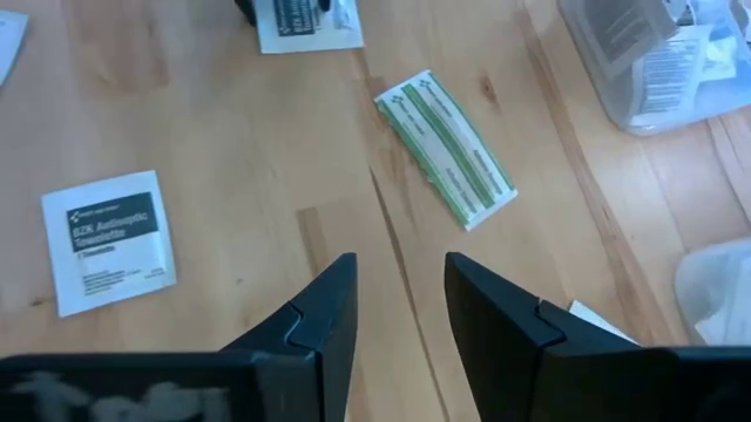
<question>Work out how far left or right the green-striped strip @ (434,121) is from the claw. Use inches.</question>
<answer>0.9in right</answer>
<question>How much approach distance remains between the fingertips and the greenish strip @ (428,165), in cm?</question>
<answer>10.8cm</answer>
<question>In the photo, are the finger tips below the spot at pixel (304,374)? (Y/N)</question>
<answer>N</answer>
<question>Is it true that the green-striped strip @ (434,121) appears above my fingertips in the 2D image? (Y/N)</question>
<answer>Y</answer>
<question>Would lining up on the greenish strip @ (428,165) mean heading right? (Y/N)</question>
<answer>Y</answer>
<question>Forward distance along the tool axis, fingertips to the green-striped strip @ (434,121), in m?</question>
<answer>0.121m</answer>
